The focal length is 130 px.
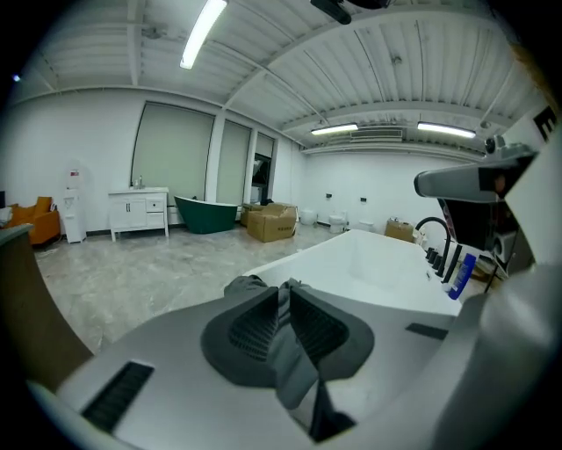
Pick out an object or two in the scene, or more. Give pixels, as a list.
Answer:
- cloth [248, 286]

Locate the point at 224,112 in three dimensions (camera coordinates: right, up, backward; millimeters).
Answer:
(-1362, 2511, -2351)

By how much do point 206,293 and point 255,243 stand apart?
1245 millimetres

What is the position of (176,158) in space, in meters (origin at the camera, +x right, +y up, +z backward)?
(-2.148, 1.295, -2.075)

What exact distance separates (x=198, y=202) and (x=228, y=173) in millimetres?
1340

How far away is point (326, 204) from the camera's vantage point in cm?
425.2

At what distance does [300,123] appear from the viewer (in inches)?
112.03

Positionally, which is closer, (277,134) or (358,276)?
(358,276)

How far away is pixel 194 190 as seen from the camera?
98.88 inches

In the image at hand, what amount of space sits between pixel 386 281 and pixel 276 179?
11.858 feet

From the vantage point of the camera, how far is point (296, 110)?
2505 millimetres

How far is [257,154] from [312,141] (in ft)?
6.552

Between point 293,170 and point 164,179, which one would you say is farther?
point 293,170

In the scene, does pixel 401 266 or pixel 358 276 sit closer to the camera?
pixel 401 266

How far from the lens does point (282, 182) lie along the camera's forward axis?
13.313 feet

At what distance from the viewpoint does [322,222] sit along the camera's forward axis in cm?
439.1

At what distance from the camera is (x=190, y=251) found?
151.4 centimetres

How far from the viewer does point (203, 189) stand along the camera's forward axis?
2646 millimetres
